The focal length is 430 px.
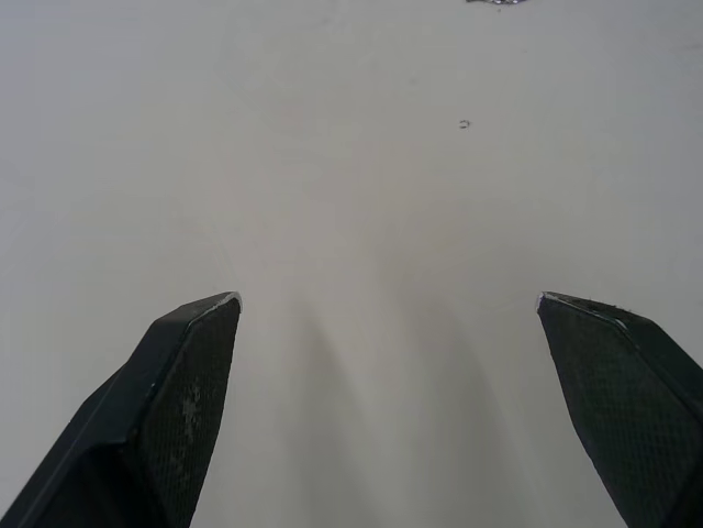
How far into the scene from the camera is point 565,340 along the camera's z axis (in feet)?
0.289

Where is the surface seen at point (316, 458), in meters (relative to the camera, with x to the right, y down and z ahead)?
(-0.010, 0.057, 0.125)

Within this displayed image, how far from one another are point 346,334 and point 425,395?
3.0 centimetres

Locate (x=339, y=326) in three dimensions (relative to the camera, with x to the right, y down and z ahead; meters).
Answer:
(-0.004, 0.020, 0.139)

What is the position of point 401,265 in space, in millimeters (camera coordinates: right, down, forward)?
(16, 1, 142)

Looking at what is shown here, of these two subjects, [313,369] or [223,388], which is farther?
[313,369]

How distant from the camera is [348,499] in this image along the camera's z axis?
0.394 ft

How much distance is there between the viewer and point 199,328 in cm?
7.4

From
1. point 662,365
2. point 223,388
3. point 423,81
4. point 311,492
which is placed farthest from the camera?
point 423,81

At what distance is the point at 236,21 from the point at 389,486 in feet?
0.629

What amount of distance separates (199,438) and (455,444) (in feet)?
0.247

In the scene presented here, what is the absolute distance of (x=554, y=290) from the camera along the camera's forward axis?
12.7cm

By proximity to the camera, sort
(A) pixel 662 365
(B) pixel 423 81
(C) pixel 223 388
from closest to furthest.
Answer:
(A) pixel 662 365 → (C) pixel 223 388 → (B) pixel 423 81

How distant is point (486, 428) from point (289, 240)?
86 mm

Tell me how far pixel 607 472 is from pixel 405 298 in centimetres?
7.4

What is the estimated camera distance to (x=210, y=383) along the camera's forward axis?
0.078 meters

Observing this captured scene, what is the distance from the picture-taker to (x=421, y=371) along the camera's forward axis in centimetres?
13.0

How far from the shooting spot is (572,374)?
0.279 feet

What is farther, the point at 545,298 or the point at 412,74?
the point at 412,74

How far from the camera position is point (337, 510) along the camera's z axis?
0.391 ft

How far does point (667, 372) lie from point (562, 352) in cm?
2.7

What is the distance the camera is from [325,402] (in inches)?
5.17
